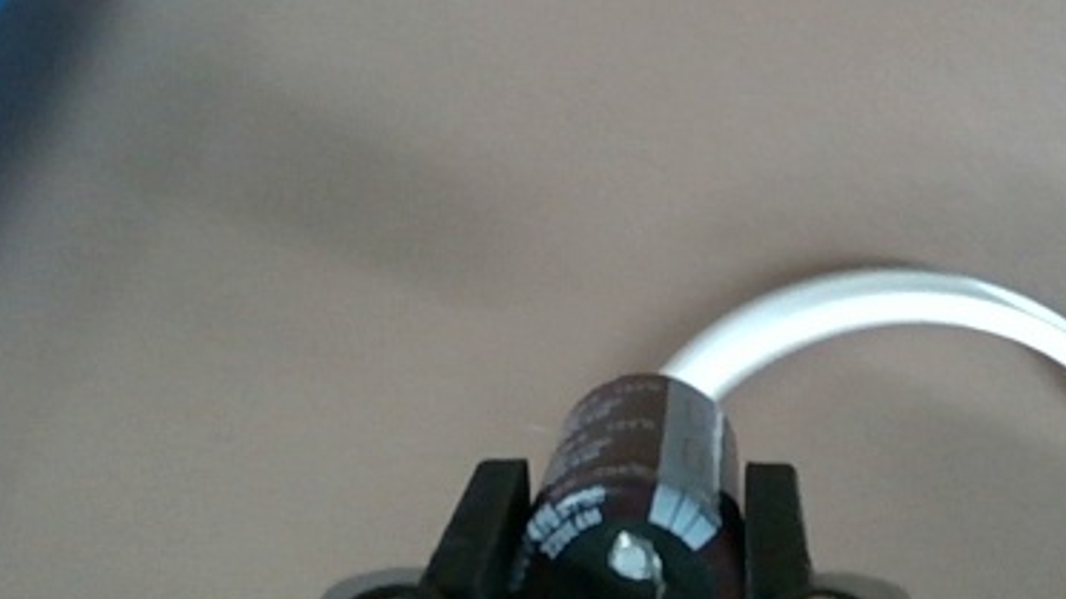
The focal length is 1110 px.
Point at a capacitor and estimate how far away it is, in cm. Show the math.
Location: (626, 586)
Opposite edges: (522, 540), (740, 540)
Size in pixels = 740 - 522 = 218 px
True size ≈ 2.5 cm
Depth = focal length × true size / size in pixels = 1110 × 2.5 / 218 = 12.7 cm
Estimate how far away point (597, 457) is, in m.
0.135
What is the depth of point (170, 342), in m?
0.293
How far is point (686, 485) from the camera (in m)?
0.130
